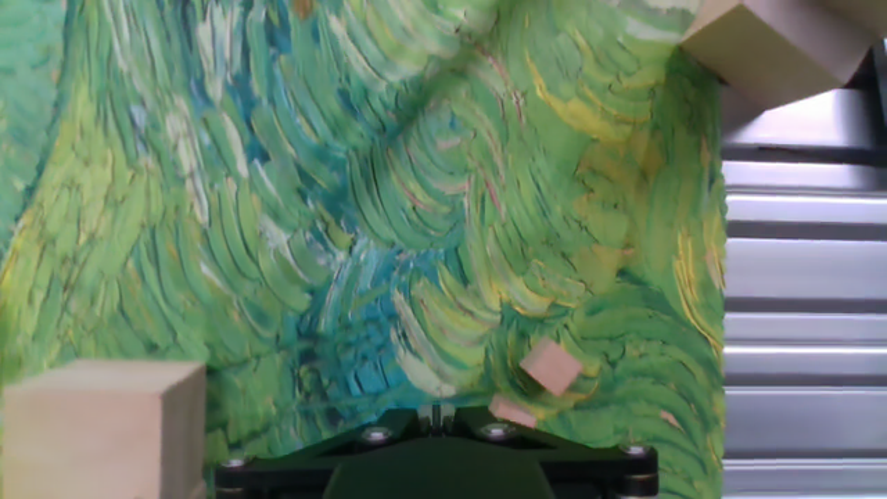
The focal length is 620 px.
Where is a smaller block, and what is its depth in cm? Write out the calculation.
Position in the image: (549, 365)
Opposite edges: (532, 350), (571, 383)
Size in pixels = sqrt((571 - 532)**2 + (383 - 350)**2) = 51 px
True size ~ 2.4 cm
Depth = focal length * true size / size in pixels = 620 * 2.4 / 51 = 29.2 cm
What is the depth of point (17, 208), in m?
0.30
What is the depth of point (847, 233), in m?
0.34
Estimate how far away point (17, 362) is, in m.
0.30
